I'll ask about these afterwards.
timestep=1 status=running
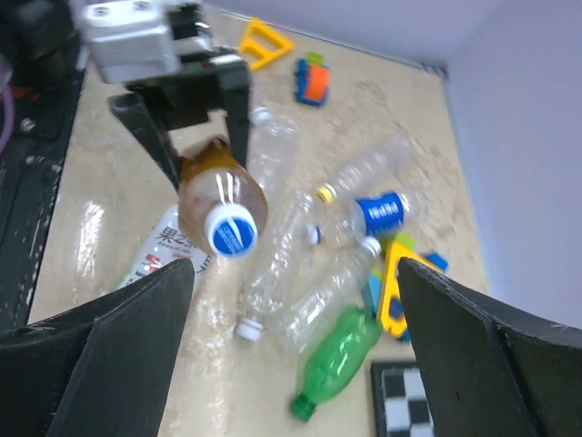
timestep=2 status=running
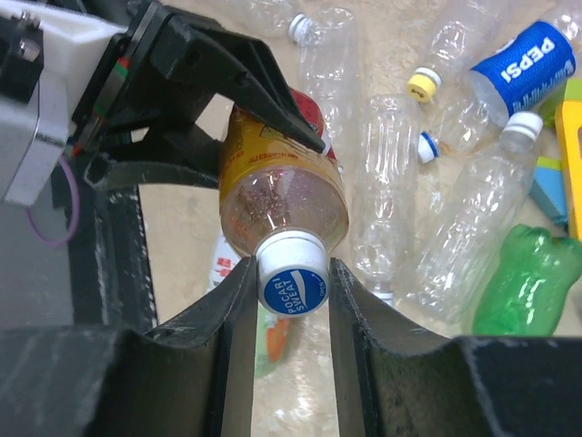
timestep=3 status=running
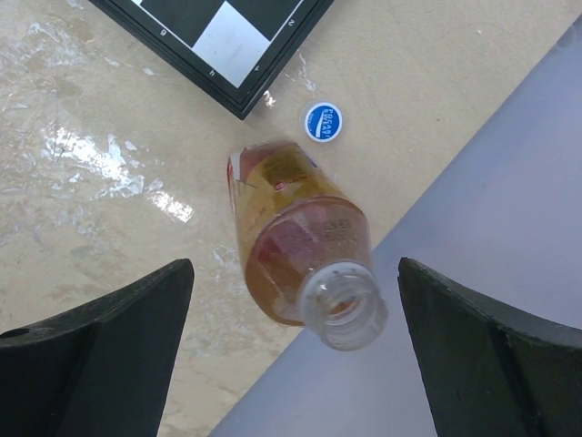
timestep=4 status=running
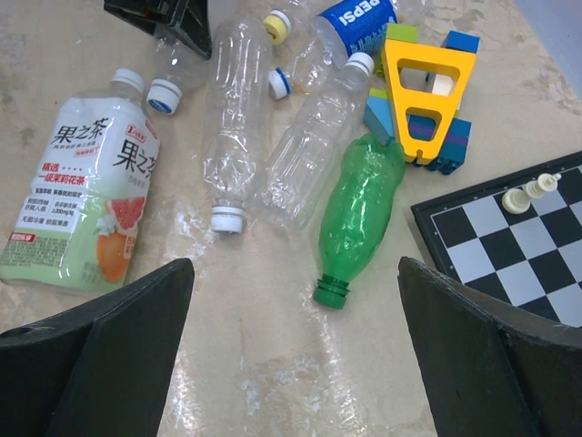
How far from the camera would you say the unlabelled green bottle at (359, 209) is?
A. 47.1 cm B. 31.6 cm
B.
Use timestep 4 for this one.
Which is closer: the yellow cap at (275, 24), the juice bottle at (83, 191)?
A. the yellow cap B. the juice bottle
B.
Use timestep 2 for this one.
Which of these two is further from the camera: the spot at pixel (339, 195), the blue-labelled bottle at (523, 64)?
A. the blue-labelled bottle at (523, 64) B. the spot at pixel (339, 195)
A.
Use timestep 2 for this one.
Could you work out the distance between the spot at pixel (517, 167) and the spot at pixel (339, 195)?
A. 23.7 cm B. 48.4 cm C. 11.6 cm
A.
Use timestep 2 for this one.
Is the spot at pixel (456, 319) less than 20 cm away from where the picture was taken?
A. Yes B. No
B.
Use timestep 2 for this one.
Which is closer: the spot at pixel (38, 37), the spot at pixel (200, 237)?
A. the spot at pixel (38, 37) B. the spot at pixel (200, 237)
A.
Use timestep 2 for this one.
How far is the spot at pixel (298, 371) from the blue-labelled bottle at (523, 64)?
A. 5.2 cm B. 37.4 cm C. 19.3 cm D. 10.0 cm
B.
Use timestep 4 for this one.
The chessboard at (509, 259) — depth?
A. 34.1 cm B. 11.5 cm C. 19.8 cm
A.
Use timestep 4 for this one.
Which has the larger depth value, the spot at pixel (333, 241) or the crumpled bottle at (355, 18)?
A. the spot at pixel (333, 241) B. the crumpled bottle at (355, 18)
B.
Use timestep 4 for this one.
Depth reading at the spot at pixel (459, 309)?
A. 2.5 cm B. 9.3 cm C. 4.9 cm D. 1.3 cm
B.
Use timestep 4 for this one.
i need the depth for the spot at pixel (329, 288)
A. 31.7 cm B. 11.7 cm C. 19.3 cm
A.
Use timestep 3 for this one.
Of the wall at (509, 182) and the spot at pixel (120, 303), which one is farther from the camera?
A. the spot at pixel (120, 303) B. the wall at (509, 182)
B.
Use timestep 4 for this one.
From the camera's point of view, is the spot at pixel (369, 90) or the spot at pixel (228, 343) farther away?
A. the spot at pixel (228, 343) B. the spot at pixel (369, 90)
B.
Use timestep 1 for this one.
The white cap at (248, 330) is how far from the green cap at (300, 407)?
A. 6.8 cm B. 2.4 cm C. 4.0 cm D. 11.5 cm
D.
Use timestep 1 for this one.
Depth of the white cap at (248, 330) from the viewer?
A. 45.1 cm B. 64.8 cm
A.
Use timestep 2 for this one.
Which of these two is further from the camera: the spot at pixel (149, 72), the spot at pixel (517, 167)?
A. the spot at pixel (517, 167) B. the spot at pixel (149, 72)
A.
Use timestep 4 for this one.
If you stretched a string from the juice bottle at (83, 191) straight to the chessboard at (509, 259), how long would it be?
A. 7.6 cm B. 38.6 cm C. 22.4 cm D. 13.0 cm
B.
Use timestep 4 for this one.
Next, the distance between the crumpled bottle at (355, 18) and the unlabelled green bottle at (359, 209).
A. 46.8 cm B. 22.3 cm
B.
